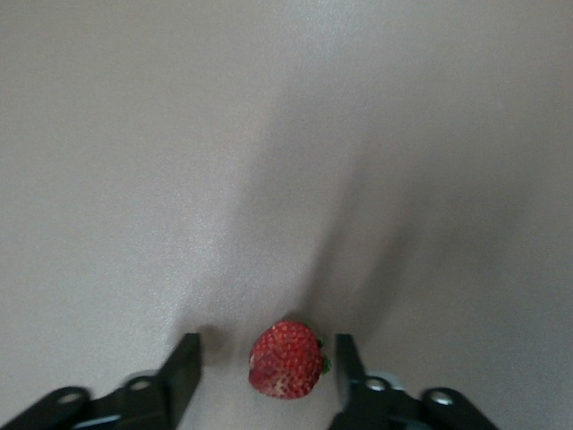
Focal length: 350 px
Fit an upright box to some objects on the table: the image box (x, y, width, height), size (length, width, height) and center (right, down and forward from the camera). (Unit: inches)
- red strawberry: [249, 321, 77, 79]; [1.2, 1.1, 0.7]; [0.0, 2.5, 6.0] in

